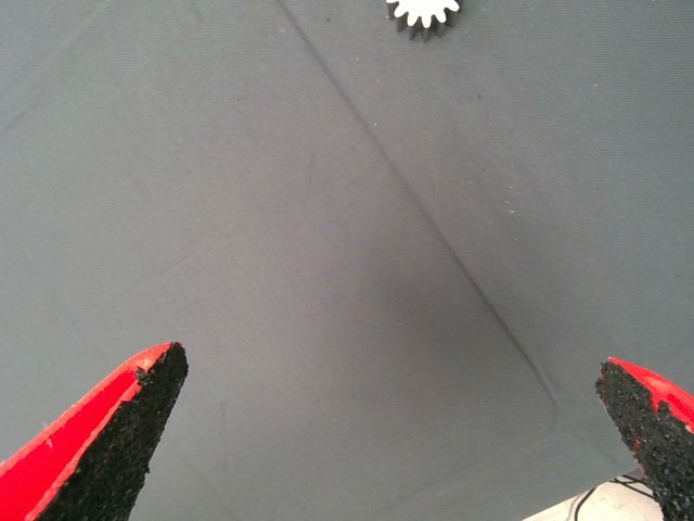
* **3D distance between the point at <100, 191> and the point at <361, 346>:** 204 mm
* **camera-to-point at <380, 101> distance:** 248 mm
* **foreground pick, the point at <437, 29> vs the point at <132, 288>:** the point at <437, 29>
* **deeper of the point at <511, 64> and the point at <100, 191>:** the point at <100, 191>
* **the point at <615, 477> distance to camera:** 276 mm
* **the point at <361, 346> observed depth:** 281 mm
